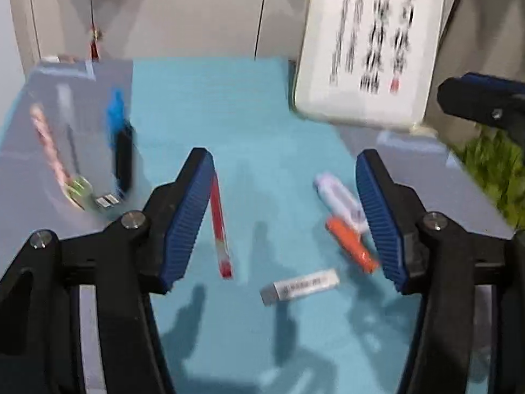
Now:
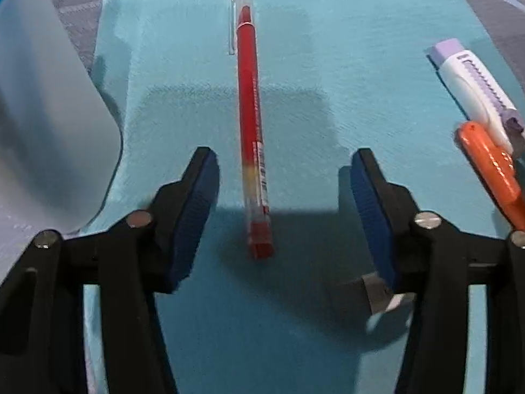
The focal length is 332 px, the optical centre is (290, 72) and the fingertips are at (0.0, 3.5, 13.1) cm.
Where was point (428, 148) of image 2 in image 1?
[308, 236]
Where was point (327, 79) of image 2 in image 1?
[253, 201]
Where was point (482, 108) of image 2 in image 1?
[343, 211]
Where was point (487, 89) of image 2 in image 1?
[347, 201]
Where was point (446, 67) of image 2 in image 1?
[323, 189]
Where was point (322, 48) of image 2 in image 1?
[246, 185]
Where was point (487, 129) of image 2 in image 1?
[346, 222]
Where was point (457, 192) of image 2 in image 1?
[327, 261]
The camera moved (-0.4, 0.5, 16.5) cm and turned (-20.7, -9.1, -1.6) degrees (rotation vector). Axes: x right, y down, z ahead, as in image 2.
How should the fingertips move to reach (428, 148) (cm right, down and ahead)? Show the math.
In image 1: (308, 236)
Lens distortion: too large to triangulate
Estimated depth ≈ 14.6 cm
Right of the camera ≈ 6.6 cm
Down from the camera ≈ 3.6 cm
From the fingertips = (right, down, depth) − fingertips = (6.6, 3.6, 14.6) − (0.0, 3.5, 13.1) = (6.6, 0.1, 1.5) cm
Between the fingers? no
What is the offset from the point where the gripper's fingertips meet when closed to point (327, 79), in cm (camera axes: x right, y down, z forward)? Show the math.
In image 1: (253, 201)
Lens distortion: too large to triangulate
Estimated depth ≈ 16.5 cm
Right of the camera = (x − centre x) × depth ÷ focal length = (327 − 290) × 16.5 ÷ 332 = 1.8 cm
Down from the camera = (y − centre y) × depth ÷ focal length = (79 − 72) × 16.5 ÷ 332 = 0.3 cm
From the fingertips = (right, down, depth) − fingertips = (1.8, 0.3, 16.5) − (0.0, 3.5, 13.1) = (1.8, -3.2, 3.4) cm
Between the fingers? no
